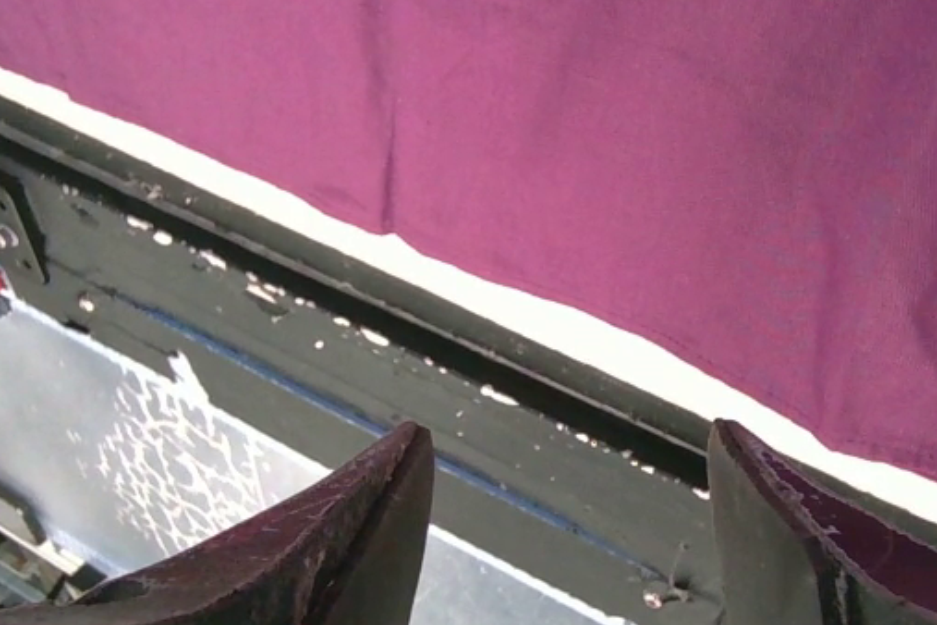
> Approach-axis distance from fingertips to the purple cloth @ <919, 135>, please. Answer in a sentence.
The along-axis distance from the fingertips to the purple cloth @ <919, 135> works out to 3.3 in.
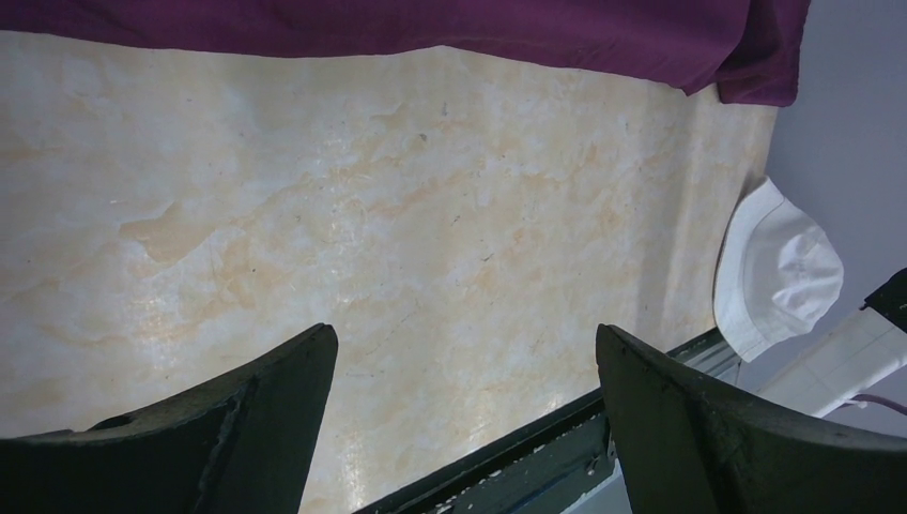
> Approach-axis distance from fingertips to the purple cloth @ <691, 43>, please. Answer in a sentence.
The along-axis distance from the fingertips to the purple cloth @ <691, 43> works out to 11.2 in.
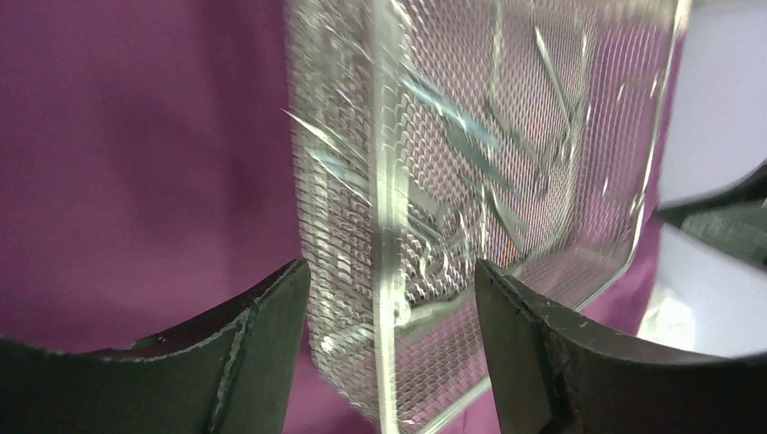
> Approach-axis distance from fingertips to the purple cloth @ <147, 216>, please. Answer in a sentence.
The along-axis distance from the fingertips to the purple cloth @ <147, 216> works out to 0.5 in.
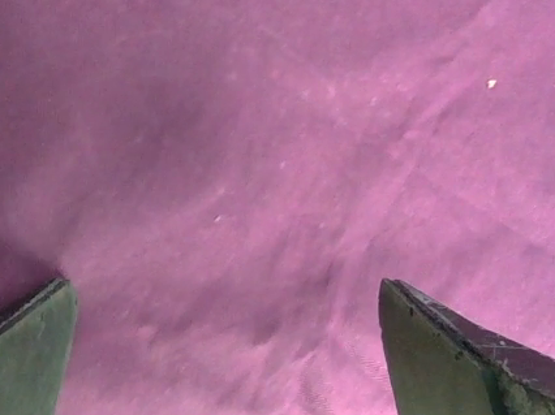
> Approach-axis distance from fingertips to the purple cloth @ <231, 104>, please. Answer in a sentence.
The along-axis distance from the fingertips to the purple cloth @ <231, 104> works out to 1.9 in.
